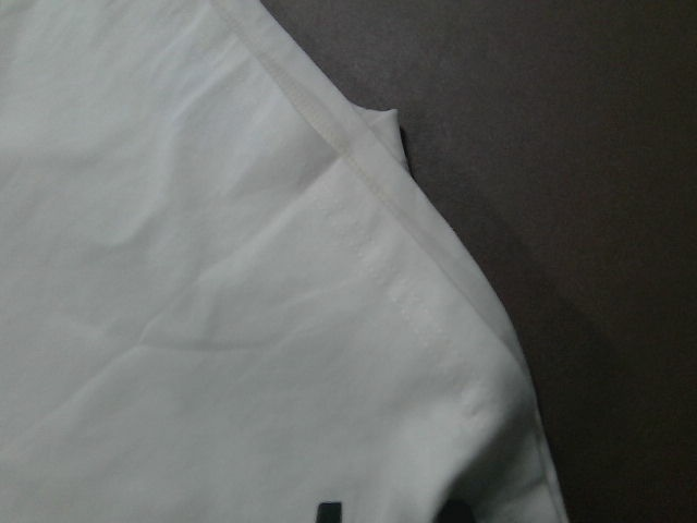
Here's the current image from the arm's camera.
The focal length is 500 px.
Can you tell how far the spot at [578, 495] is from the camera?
0.150 meters or so.

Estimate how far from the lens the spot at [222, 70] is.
0.232 meters from the camera.

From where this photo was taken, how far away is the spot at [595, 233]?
0.169 meters from the camera.

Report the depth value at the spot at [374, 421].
Approximately 0.171 meters.

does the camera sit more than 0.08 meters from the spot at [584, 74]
yes

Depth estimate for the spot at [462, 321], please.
It's roughly 0.171 meters from the lens.

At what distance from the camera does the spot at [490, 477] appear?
The camera is 0.155 meters from the spot at [490, 477].

